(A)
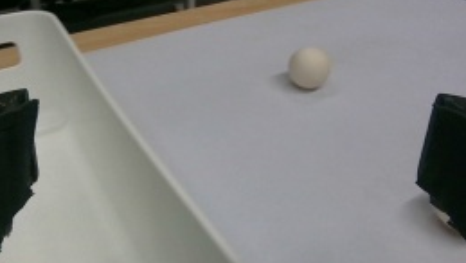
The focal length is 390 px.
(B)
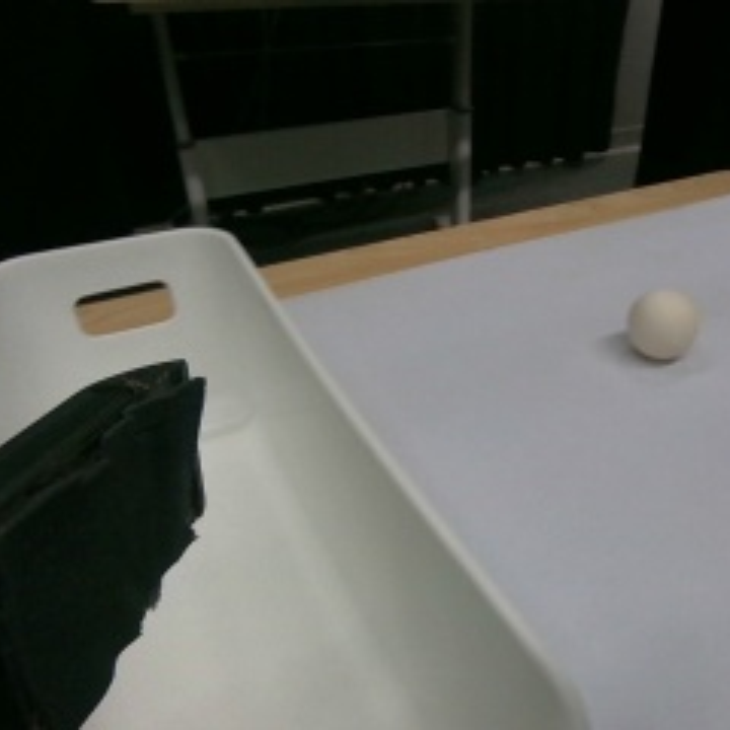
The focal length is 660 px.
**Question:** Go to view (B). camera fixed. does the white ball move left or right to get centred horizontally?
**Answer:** left

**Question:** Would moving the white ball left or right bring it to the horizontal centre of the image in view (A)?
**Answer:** left

